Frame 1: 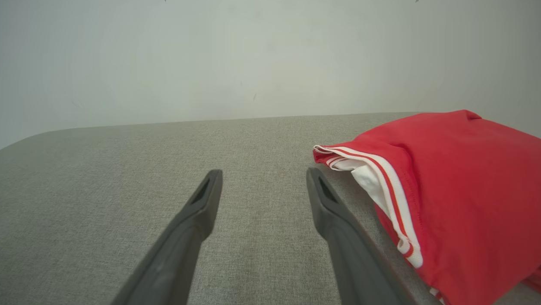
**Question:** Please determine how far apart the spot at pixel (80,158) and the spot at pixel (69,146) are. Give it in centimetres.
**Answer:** roughly 4.8 cm

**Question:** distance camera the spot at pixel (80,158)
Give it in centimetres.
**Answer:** Roughly 25.7 cm.

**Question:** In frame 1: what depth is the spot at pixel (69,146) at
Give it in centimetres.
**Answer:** Depth: 28.1 cm.

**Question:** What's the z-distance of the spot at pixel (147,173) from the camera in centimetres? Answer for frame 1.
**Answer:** Its depth is about 23.2 cm.

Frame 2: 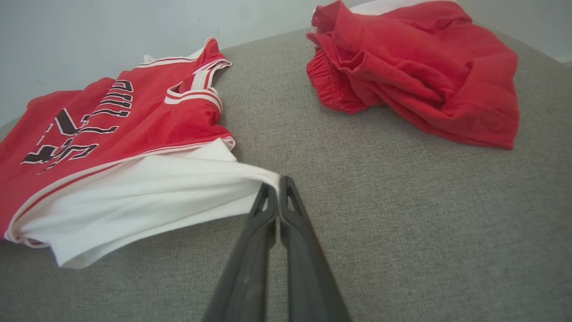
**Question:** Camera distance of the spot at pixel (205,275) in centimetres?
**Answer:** The spot at pixel (205,275) sits about 13.6 cm away.

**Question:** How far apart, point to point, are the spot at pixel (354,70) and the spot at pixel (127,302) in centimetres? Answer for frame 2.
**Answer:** My estimate is 20.0 cm.

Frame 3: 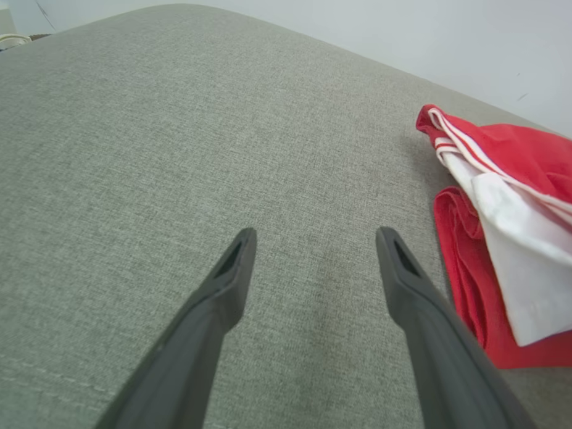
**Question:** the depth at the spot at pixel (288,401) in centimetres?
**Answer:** That's 11.5 cm.

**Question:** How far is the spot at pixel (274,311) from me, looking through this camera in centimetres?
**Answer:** The camera is 13.5 cm from the spot at pixel (274,311).

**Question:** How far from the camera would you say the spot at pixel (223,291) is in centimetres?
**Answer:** It's roughly 8.0 cm from the lens.

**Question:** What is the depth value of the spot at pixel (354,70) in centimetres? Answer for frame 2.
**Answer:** Its depth is about 13.0 cm.

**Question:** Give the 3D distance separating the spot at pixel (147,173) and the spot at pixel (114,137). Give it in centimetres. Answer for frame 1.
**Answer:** Estimated: 11.6 cm.

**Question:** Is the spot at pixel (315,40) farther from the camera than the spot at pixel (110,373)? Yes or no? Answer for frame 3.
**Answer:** Yes.

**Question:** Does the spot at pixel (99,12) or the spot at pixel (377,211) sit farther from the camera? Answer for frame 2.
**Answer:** The spot at pixel (99,12) is more distant.

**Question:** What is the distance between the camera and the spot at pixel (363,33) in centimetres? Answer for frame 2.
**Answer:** 13.7 cm or so.

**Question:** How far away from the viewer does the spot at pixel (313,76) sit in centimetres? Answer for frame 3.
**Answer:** The spot at pixel (313,76) sits about 27.3 cm away.

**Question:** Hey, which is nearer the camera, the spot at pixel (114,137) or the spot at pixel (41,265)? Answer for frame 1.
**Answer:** the spot at pixel (41,265)

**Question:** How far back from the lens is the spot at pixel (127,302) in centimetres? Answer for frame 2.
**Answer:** 13.4 cm, roughly.

